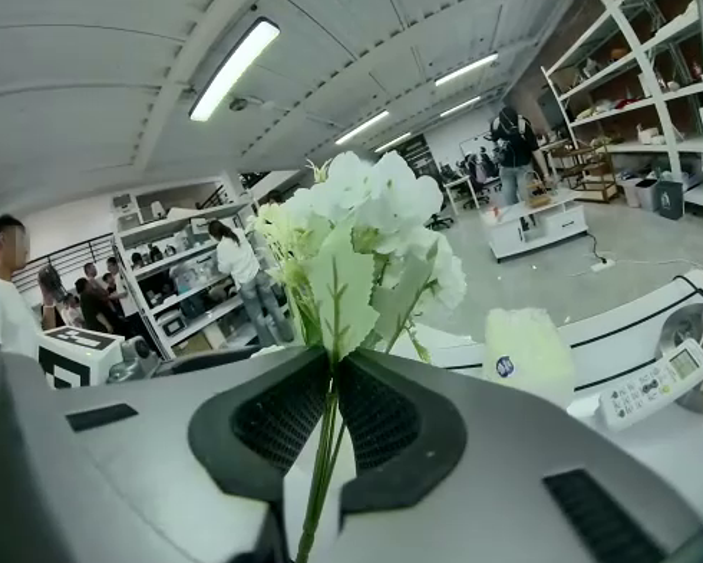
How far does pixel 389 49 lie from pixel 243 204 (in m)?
3.112

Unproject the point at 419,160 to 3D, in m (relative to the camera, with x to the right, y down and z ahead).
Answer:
(1.652, -2.780, 4.487)

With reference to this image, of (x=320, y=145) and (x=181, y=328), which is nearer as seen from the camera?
(x=181, y=328)

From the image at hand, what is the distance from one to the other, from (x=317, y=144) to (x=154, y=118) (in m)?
3.753

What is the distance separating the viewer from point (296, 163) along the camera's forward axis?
4.260m

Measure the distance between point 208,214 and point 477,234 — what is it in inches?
151.62

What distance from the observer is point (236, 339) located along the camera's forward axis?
253.4 centimetres

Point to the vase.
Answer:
(530, 352)

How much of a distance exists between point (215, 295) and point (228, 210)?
150.1cm

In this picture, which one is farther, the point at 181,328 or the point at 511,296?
the point at 181,328

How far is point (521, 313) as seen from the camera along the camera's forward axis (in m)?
0.274

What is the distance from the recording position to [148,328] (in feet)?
6.581

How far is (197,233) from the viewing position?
2.264 meters

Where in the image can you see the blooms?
(353, 234)

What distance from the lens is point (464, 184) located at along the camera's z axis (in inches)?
175.07

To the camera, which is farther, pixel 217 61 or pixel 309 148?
pixel 309 148

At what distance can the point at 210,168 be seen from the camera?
9.681 ft

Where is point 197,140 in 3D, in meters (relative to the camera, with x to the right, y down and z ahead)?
(-2.160, -1.901, 2.185)

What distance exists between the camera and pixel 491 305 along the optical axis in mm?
1585
